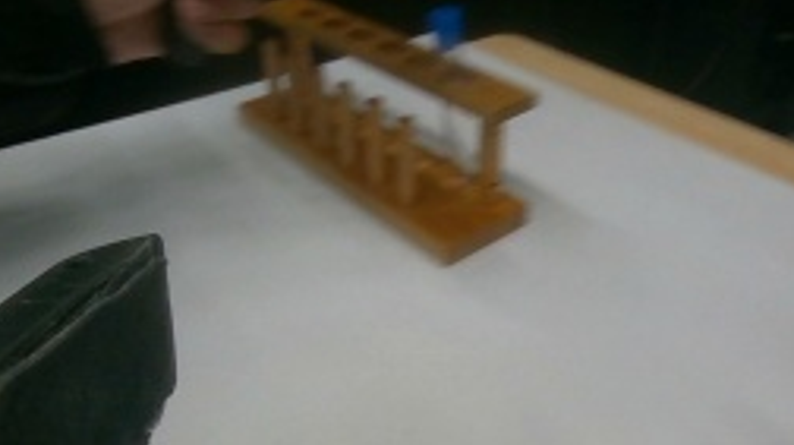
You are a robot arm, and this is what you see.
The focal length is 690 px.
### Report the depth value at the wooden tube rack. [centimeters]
around 41.0 cm

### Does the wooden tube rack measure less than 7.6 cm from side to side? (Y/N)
N

